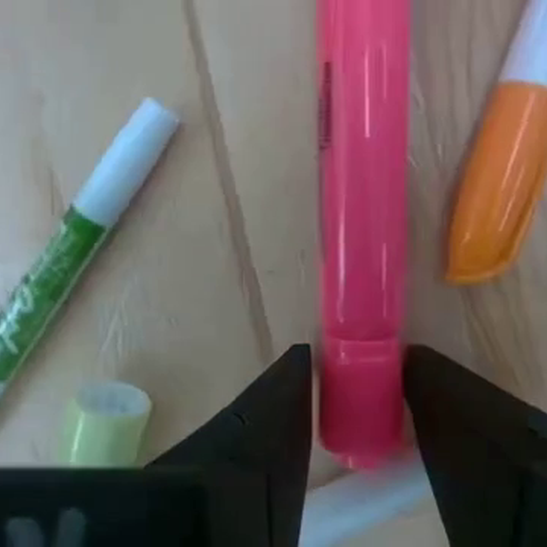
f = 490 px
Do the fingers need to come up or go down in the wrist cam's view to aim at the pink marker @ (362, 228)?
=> Direction: up.
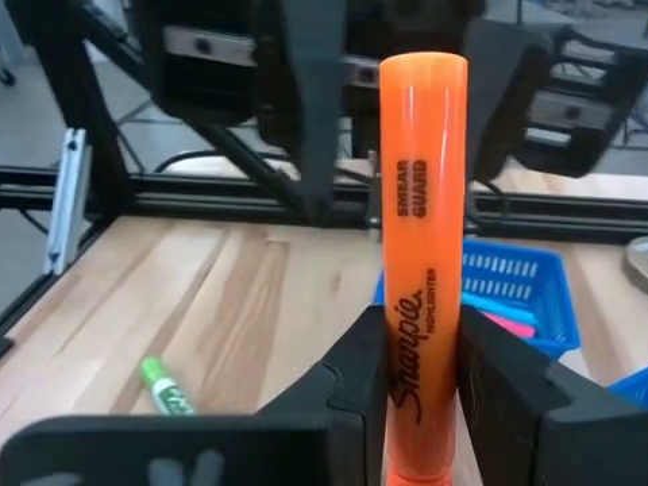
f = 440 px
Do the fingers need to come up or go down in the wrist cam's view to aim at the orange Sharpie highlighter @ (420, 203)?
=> Direction: up.
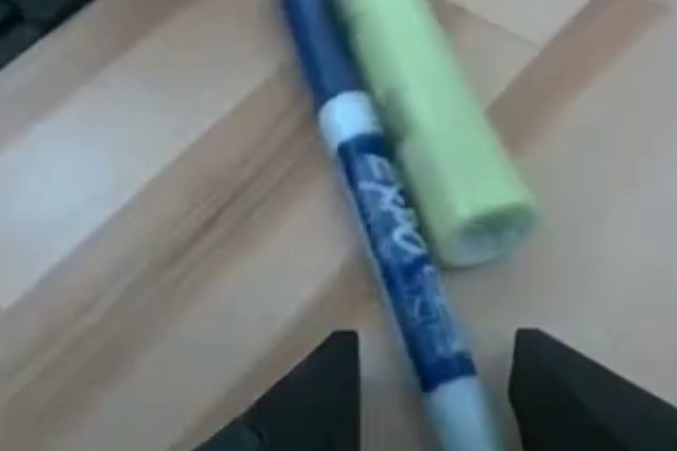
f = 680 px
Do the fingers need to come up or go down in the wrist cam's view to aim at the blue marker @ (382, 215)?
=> Direction: up.
